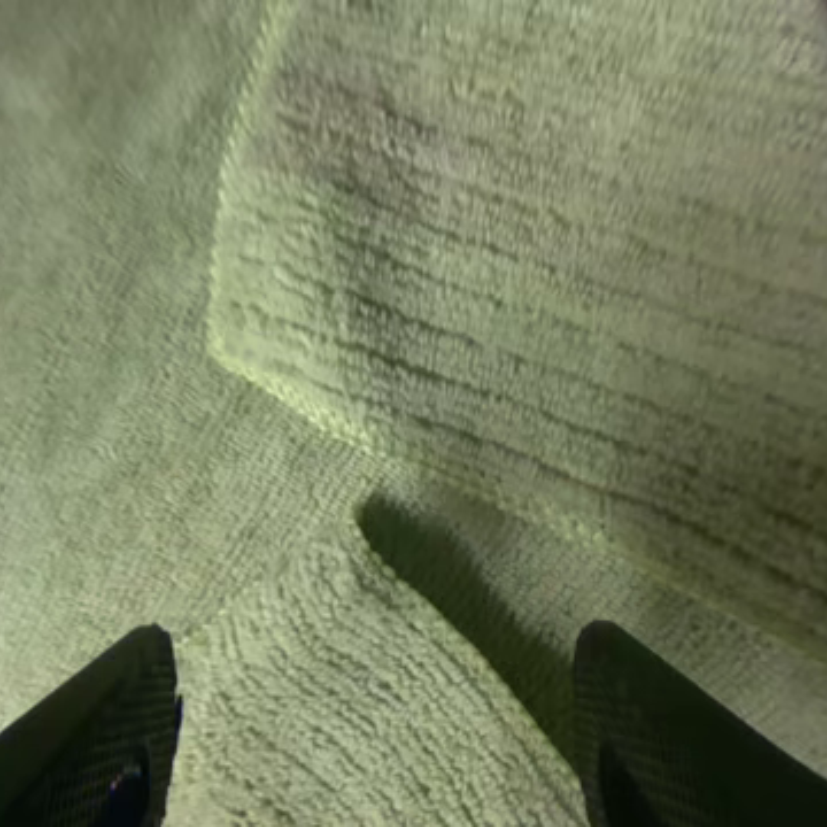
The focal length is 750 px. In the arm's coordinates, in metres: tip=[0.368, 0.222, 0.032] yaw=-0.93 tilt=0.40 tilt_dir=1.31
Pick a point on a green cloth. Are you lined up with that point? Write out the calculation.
Green cloth: at (506, 219)
Going straight down, the gripper lands at: (412, 597)
Offset right in the image ≈ 0.013 m
Offset up in the image ≈ 0.063 m
Image right, in the arm's axes = (cos(yaw), sin(yaw)) = (cos(-0.93), sin(-0.93)) = (0.598, -0.802)
Image up, in the arm's axes = (-sin(yaw), cos(yaw)) = (0.802, 0.598)
Move = offset right * image right + offset up * image up = 0.013 * (0.598, -0.802) + 0.063 * (0.802, 0.598) = (0.058, 0.027) m
New position = tip + move = (0.368, 0.222) + (0.058, 0.027) = (0.426, 0.249) m
Distance to move = sqrt(0.058^2 + 0.027^2) = 0.064 m
Lined up (within 0.02 m)? 0.064 >= 0.02, so no
